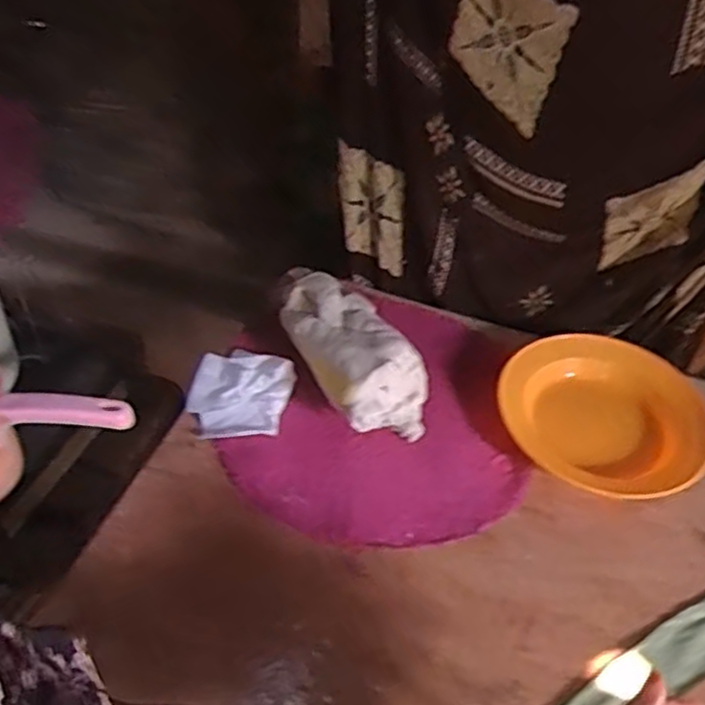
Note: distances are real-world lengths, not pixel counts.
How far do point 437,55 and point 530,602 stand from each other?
0.544m

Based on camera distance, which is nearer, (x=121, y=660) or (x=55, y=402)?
(x=121, y=660)

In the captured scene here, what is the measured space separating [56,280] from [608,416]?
934 millimetres

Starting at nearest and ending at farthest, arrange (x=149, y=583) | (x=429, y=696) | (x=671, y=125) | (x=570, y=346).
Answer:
(x=429, y=696) < (x=149, y=583) < (x=671, y=125) < (x=570, y=346)

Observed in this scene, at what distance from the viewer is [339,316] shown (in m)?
0.767

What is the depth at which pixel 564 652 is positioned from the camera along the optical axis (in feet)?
1.985

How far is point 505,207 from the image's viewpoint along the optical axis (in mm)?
824

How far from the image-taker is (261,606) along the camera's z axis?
0.611 meters

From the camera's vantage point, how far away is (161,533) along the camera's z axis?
25.80 inches

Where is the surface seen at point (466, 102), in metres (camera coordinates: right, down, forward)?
(0.120, -0.265, 0.749)

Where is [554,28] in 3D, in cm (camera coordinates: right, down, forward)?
(19.2, -30.9, 67.5)

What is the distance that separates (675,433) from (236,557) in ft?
1.583

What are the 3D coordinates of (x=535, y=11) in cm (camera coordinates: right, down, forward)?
(17.4, -32.3, 67.1)

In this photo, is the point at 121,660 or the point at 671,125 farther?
the point at 671,125

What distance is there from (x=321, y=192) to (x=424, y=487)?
49.5 cm

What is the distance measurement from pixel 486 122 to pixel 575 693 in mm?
554

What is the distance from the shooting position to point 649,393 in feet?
2.642

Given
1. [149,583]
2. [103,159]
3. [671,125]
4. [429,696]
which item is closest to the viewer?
[429,696]

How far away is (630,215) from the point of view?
30.42 inches

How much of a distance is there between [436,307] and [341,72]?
12.23 inches

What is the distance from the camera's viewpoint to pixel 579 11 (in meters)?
0.661

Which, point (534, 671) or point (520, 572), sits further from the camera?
point (520, 572)

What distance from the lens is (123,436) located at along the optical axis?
101.0 centimetres
